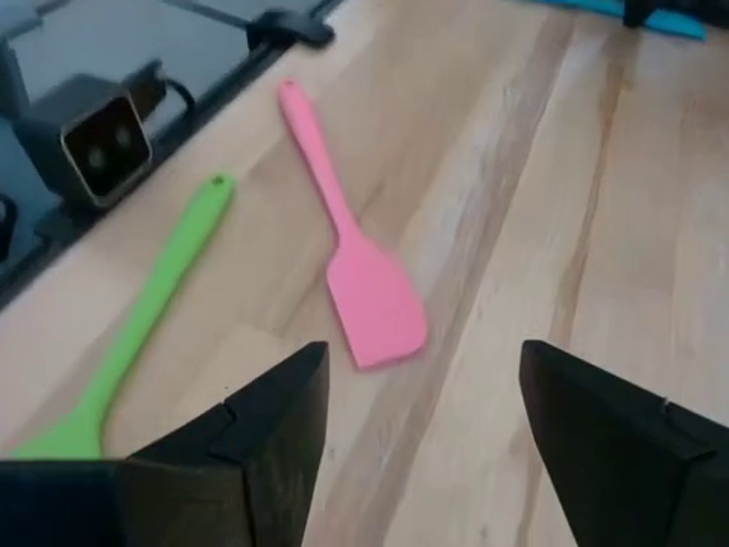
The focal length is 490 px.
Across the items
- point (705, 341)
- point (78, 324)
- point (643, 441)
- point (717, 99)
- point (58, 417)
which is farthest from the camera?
point (717, 99)

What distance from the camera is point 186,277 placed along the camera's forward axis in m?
0.23

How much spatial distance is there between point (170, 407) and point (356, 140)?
18.6 cm

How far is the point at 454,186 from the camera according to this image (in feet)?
0.94

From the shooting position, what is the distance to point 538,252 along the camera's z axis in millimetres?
260

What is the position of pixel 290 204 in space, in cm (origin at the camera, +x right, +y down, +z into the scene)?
(-3.9, -3.7, 26.6)

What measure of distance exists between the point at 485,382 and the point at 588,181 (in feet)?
0.52

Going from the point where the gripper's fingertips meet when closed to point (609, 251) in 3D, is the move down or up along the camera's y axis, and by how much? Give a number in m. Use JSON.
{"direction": "up", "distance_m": 0.031}

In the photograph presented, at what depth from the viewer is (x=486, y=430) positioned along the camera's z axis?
0.655 feet

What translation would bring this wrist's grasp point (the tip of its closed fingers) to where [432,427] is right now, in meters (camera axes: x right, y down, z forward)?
(0.014, 0.044, 0.090)

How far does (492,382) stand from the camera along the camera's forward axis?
0.21 m

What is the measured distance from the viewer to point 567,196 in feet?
0.95

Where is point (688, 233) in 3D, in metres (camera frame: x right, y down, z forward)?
(0.188, -0.023, 0.279)

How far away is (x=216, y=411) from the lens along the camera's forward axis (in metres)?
0.07

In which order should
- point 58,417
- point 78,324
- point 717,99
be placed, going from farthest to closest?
point 717,99 > point 78,324 > point 58,417

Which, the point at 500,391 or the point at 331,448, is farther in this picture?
the point at 500,391

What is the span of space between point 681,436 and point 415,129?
0.28 metres

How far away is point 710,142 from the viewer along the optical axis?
33.5 centimetres

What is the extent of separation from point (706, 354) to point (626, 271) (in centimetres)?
5.5

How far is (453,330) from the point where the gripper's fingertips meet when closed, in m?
0.12

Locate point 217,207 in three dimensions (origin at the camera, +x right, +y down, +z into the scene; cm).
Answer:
(-7.4, -3.3, 25.1)

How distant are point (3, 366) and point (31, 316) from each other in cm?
2.4

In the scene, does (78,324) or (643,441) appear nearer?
(643,441)

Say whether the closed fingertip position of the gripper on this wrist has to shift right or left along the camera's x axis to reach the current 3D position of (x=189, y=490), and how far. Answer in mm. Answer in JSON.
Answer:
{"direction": "left", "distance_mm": 29}

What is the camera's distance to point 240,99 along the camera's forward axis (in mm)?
317

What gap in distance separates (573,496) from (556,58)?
38.4cm

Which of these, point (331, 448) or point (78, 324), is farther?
point (78, 324)
